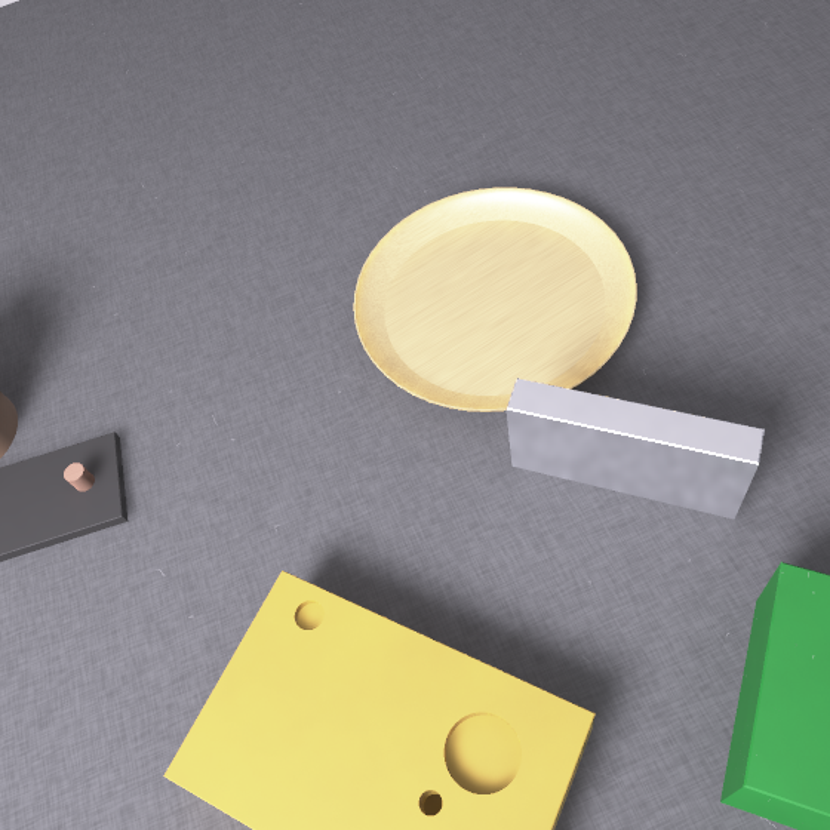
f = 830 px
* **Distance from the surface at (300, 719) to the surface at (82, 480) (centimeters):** 22 cm
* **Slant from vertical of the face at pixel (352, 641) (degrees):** 90°
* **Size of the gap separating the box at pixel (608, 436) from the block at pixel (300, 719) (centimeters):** 12 cm
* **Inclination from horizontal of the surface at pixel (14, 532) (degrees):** 0°
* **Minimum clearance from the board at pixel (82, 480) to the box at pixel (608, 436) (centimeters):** 25 cm
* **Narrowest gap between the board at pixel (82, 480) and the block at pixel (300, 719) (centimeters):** 13 cm
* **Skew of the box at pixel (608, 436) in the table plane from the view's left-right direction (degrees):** 19°
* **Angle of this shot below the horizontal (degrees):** 58°
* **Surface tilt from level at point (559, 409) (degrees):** 0°
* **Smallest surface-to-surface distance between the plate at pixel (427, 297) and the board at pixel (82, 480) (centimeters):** 18 cm
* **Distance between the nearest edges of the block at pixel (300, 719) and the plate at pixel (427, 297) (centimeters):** 14 cm
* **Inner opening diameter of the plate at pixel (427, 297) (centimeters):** 19 cm
